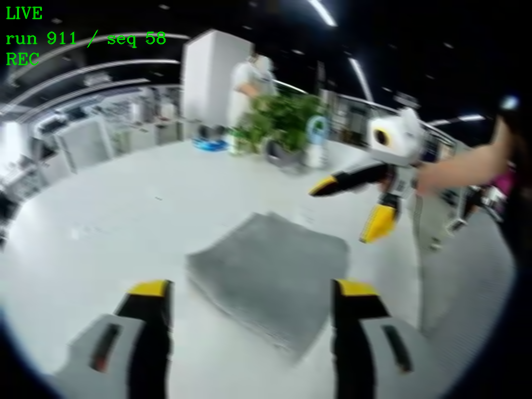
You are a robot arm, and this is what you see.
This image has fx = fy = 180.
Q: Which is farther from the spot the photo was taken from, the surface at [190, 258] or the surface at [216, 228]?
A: The surface at [216, 228].
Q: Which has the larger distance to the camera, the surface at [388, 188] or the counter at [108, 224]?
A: The counter at [108, 224].
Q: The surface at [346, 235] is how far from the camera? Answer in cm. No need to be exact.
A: About 32 cm.
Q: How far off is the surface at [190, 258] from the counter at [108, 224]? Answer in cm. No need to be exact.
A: About 22 cm.
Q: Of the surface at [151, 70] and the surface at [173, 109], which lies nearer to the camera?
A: The surface at [173, 109].
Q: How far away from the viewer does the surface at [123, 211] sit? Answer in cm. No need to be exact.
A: About 32 cm.
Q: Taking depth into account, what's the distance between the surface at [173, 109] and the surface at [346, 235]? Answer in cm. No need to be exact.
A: About 339 cm.
